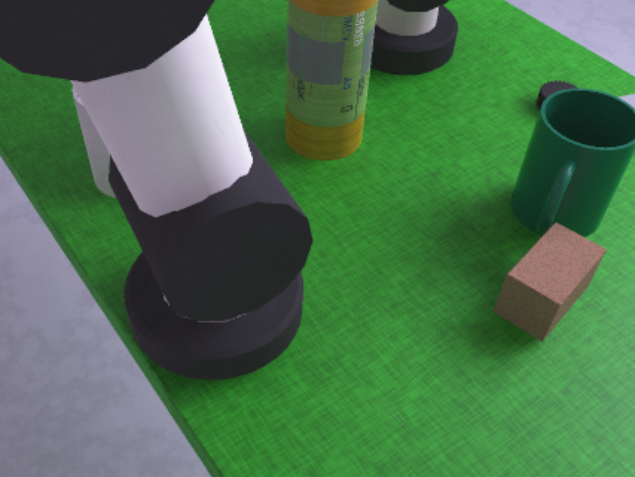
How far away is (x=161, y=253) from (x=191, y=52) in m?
0.13

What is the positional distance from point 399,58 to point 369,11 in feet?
0.61

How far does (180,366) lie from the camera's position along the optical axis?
516 mm

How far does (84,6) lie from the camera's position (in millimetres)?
250

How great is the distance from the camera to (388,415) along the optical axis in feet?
1.69

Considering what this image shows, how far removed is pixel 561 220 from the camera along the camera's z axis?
62.9 cm

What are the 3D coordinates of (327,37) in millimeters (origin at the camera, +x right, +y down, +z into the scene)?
(8, -164, 609)

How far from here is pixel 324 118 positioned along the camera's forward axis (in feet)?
2.19

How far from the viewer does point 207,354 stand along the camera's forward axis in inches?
19.87

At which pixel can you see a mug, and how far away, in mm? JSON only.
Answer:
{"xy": [576, 161], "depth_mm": 584}

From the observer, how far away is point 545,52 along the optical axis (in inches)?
33.34

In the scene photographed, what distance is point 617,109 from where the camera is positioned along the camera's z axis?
2.038 ft

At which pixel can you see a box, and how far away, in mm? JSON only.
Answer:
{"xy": [548, 281], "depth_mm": 549}

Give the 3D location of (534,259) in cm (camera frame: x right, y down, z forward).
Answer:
(16.4, 1.6, 56.4)
